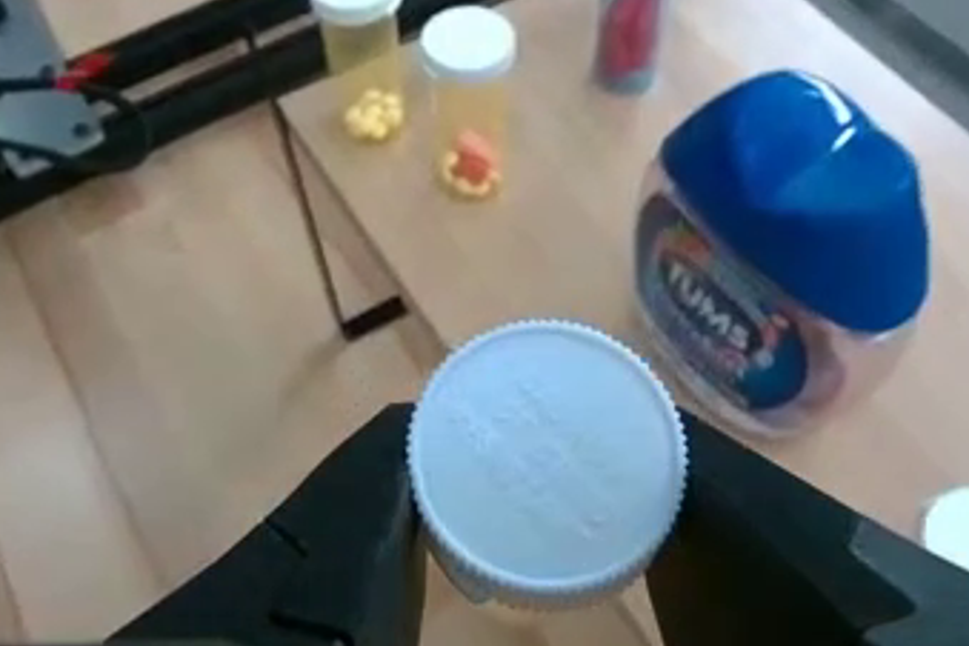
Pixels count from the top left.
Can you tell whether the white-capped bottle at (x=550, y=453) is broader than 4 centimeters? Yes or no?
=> No
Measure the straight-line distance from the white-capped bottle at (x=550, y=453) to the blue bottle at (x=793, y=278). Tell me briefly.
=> My estimate is 12.9 centimeters.
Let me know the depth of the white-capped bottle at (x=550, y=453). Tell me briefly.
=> 9.0 centimeters or so.
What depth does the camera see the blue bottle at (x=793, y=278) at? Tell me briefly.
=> That's 20.1 centimeters.
